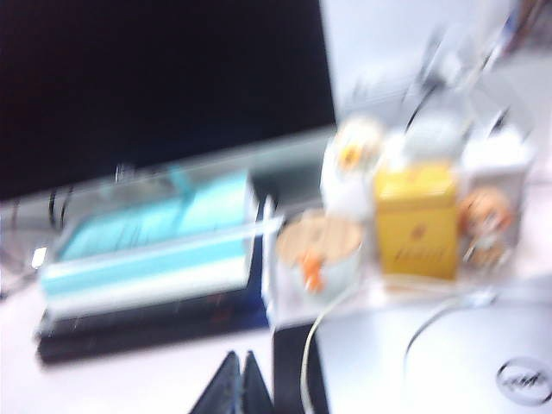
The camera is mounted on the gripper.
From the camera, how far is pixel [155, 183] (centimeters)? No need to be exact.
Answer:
It's about 60 cm away.
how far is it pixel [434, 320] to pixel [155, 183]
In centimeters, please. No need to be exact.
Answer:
43 cm or so.
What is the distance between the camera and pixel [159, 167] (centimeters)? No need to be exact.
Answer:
Looks like 51 cm.
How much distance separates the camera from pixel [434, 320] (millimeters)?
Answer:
Close to 402 mm.
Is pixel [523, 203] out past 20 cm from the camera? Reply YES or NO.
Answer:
YES
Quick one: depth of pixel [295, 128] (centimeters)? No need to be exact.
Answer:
Maybe 48 cm.
